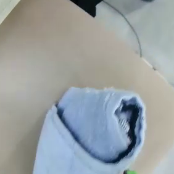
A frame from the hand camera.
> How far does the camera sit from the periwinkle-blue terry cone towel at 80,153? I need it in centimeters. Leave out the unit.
15.6
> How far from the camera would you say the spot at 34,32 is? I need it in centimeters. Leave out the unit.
30.0
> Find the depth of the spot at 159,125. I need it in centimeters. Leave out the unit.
32.7
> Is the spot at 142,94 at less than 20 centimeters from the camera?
No.
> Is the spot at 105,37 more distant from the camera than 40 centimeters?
No.
